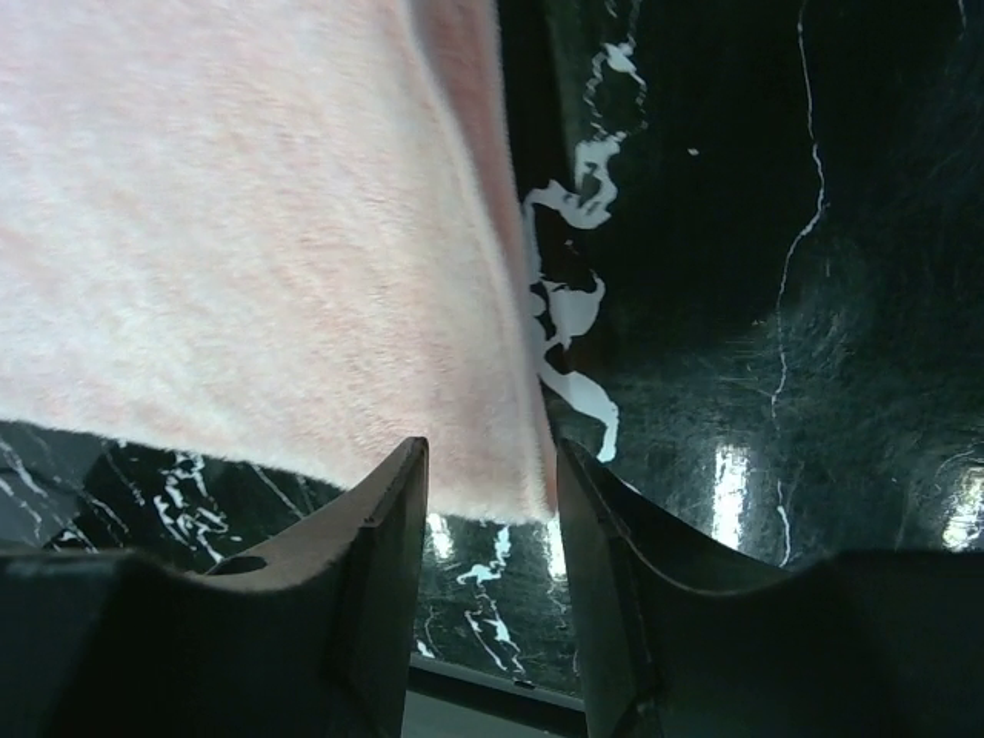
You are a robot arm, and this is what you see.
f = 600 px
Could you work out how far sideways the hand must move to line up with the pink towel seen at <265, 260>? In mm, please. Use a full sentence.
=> With respect to the gripper tips, the lateral displacement of the pink towel seen at <265, 260> is 61 mm to the left.
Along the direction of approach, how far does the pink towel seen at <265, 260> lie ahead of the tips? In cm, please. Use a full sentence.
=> The pink towel seen at <265, 260> lies ahead of the gripper tips, along the gripper axis, by 4.8 cm.
